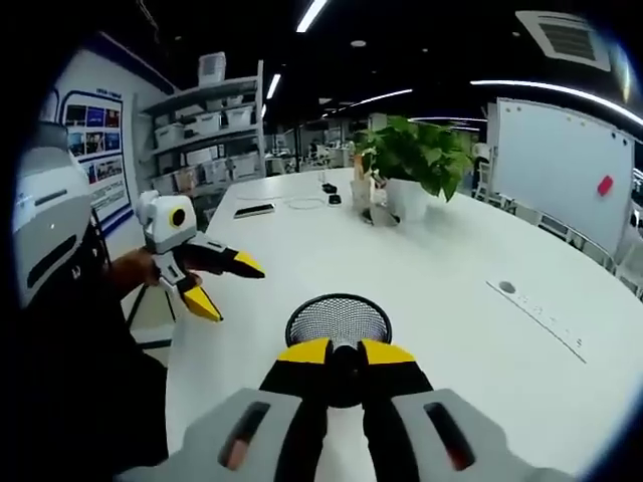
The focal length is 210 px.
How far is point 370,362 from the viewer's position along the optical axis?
86mm

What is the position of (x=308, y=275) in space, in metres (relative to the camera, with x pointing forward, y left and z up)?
(0.415, 0.054, -0.065)

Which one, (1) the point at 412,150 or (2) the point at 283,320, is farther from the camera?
(1) the point at 412,150

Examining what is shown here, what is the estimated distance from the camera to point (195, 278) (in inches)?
8.69

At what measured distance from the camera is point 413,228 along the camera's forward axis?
1.990ft

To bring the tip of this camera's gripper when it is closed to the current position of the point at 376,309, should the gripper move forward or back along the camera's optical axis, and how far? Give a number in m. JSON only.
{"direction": "forward", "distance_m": 0.062}

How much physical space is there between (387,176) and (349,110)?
577.0 centimetres

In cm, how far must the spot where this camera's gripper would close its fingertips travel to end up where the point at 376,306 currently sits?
7.0

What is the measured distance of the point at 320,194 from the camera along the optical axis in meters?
0.99

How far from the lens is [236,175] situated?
218.8 centimetres

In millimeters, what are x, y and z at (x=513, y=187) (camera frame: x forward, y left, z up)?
(872, -1028, 324)

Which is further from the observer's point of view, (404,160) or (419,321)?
(404,160)

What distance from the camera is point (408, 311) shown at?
313 mm

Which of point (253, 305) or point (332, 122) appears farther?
point (332, 122)

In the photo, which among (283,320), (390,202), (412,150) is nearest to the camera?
(283,320)

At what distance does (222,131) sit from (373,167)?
2046 mm

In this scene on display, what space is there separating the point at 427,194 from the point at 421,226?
111mm

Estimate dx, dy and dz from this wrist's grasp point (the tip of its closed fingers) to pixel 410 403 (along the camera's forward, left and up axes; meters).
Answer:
(-0.075, -0.014, 0.001)

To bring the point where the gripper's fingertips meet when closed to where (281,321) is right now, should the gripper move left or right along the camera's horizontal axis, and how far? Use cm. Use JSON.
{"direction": "left", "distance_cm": 9.5}

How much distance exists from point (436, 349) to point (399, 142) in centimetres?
53.0

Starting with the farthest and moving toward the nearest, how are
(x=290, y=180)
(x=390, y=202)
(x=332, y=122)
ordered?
1. (x=332, y=122)
2. (x=290, y=180)
3. (x=390, y=202)

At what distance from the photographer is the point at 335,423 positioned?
0.16 m

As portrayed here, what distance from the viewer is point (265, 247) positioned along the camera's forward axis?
0.53m

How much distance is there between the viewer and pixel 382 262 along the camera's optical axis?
1.476 ft

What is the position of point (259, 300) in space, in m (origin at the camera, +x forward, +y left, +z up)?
(0.348, 0.135, -0.102)

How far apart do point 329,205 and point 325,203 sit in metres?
0.03

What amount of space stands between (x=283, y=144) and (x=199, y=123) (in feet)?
11.04
